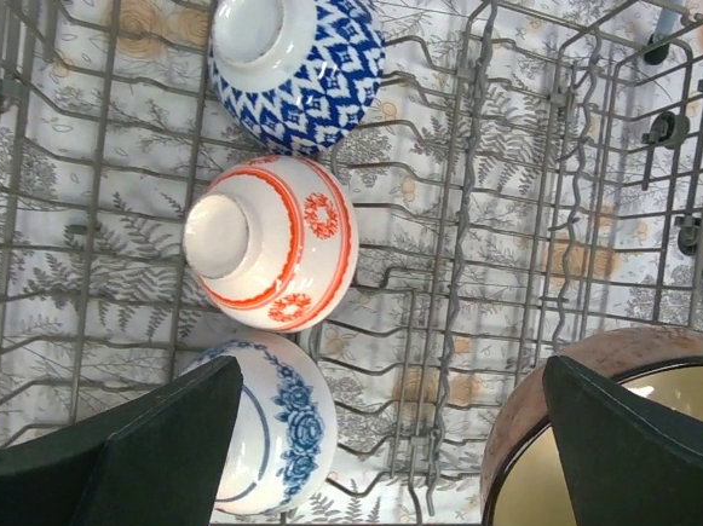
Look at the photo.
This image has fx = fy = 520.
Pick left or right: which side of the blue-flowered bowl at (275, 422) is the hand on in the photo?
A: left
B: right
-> B
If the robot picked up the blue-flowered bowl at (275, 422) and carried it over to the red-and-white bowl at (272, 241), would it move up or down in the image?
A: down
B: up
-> B
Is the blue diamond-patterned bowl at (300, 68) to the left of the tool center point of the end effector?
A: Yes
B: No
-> A
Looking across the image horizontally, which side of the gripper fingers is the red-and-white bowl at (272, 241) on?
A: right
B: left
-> B
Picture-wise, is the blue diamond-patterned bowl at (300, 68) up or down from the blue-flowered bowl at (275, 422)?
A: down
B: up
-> B
